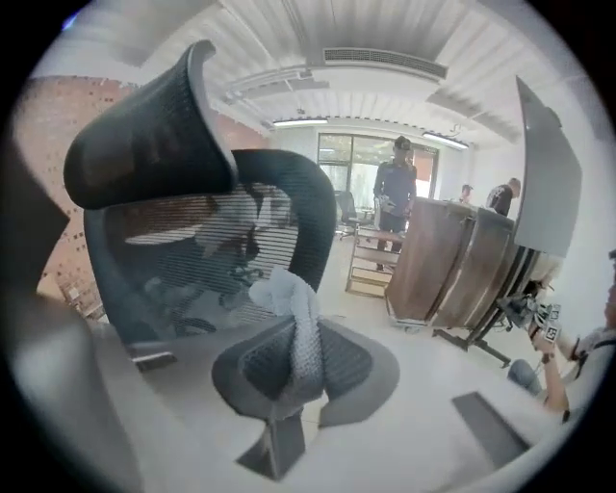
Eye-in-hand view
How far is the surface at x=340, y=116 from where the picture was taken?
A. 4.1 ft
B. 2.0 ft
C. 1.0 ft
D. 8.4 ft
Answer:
D.
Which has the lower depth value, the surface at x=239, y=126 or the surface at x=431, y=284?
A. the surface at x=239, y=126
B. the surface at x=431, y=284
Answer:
B.
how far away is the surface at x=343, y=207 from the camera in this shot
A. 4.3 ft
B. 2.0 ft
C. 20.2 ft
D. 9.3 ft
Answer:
D.
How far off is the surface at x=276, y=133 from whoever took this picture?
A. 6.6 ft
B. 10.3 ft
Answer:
B.
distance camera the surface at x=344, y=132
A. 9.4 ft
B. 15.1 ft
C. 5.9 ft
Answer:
A.
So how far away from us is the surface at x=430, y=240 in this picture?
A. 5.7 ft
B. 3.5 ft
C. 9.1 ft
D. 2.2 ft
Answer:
D.
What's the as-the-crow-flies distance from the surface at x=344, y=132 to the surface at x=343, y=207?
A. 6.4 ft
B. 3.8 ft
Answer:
A.
